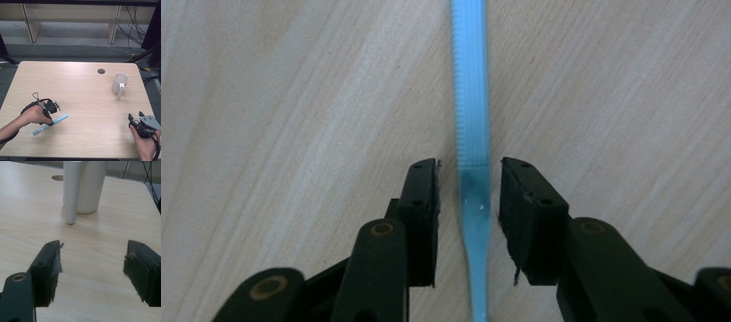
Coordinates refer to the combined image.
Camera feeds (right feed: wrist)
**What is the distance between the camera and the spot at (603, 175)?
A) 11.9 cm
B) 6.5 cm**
A

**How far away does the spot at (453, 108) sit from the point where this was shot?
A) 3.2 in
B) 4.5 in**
B

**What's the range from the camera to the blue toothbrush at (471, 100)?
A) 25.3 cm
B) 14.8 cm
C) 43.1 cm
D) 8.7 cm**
D

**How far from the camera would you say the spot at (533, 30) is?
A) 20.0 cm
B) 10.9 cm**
B

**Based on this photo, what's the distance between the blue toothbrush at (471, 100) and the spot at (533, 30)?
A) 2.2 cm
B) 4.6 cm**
B

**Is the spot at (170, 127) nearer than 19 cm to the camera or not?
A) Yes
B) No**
A

